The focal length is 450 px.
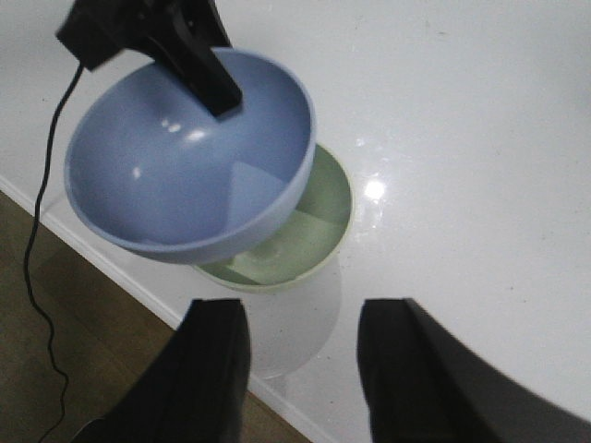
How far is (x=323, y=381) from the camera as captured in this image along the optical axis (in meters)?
0.320

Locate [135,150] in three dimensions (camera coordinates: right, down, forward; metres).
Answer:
(-0.094, -0.036, 0.274)

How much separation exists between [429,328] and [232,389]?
0.137 feet

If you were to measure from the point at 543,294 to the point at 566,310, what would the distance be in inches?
0.71

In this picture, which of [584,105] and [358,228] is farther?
[584,105]

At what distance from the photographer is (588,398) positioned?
0.306m

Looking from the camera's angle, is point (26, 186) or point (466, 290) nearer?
point (466, 290)

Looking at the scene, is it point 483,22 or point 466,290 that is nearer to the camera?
point 466,290

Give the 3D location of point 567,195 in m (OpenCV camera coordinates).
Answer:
(0.229, -0.013, 0.382)

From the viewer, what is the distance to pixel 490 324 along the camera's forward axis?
0.333 metres

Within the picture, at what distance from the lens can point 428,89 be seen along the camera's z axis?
1.477 feet

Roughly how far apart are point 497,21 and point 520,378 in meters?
0.371

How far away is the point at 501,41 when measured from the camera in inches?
18.81

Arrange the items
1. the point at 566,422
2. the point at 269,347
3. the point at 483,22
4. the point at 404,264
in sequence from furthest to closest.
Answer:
the point at 483,22 > the point at 404,264 > the point at 269,347 > the point at 566,422

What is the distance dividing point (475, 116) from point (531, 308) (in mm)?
185

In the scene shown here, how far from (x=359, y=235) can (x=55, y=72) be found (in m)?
0.373

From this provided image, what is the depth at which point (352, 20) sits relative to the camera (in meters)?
0.508

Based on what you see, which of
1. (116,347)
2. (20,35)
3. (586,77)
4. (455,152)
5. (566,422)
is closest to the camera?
(566,422)

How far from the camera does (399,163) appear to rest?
1.337ft

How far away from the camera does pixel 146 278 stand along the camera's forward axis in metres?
0.367

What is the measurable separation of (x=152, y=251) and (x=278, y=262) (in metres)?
0.164

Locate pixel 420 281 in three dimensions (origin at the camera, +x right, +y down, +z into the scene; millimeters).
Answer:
(99, 55, 352)

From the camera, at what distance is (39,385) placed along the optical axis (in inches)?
42.89
